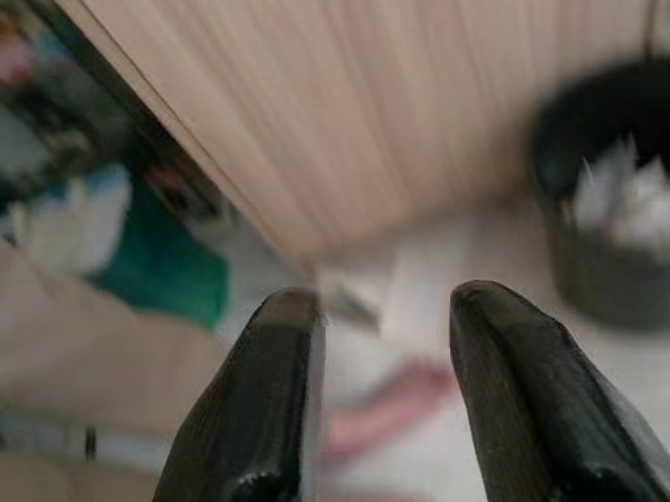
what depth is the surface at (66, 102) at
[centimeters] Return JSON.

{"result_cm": 109.5}

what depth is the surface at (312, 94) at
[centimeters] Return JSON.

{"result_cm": 66.8}

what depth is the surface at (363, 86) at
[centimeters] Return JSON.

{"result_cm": 67.0}

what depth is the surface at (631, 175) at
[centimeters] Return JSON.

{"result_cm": 69.6}

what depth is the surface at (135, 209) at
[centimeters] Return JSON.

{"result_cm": 89.2}

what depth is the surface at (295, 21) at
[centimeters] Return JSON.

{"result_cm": 58.3}

